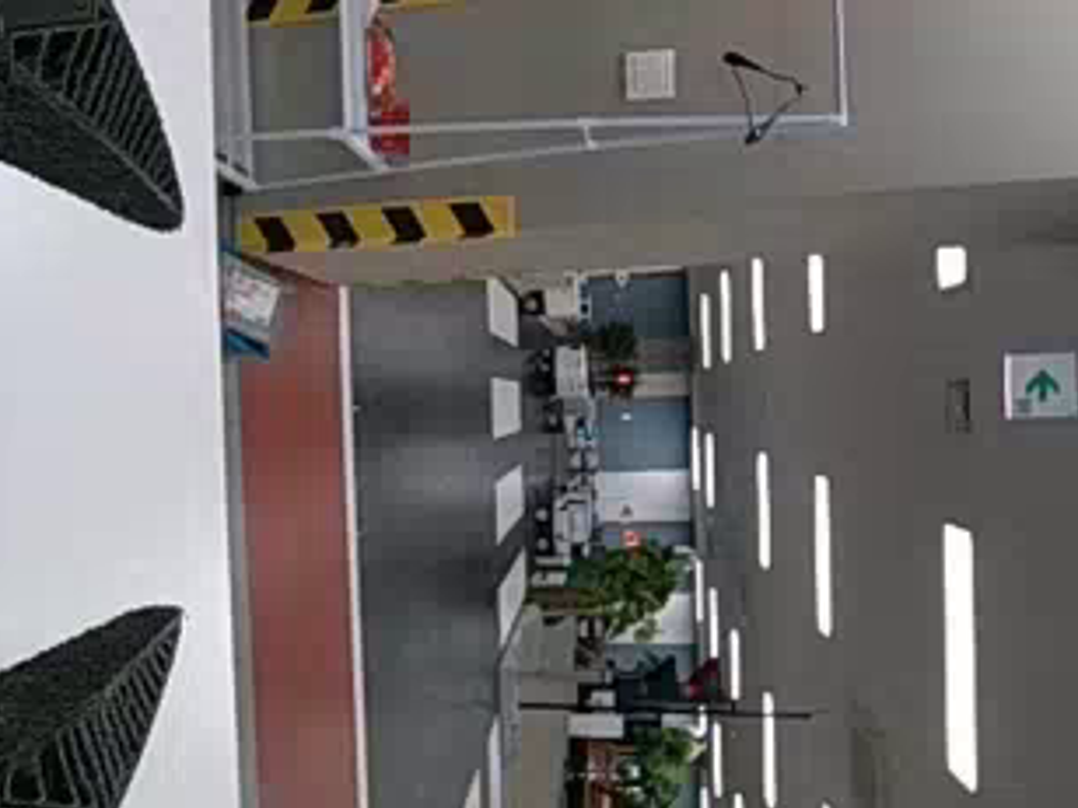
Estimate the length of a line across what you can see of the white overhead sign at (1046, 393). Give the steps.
Physical size ≈ 21.9 cm
Endpoints: (1046, 355), (1046, 417)
Apparent size = 417 − 355 = 62 px
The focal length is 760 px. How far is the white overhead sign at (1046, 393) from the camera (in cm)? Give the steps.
Depth = focal length × physical size / apparent size = 760 × 21.9 / 62 = 268.5 cm
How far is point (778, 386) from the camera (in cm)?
743.4
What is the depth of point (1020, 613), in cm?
313.1
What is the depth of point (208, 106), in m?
0.46
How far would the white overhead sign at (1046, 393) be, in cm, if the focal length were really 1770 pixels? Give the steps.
Depth = focal length × physical size / apparent size = 1770 × 21.9 / 62 = 625.2 cm
